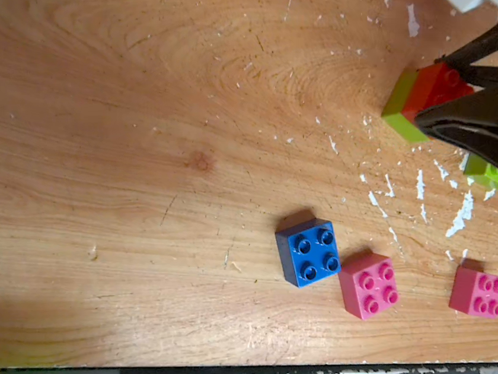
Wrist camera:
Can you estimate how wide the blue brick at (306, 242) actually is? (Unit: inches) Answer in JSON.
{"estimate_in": 1.4}
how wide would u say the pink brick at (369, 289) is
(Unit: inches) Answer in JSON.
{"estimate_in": 1.4}
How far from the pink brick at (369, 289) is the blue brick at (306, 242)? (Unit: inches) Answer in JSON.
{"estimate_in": 2.2}
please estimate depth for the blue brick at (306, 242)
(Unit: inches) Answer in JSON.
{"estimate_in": 9.4}
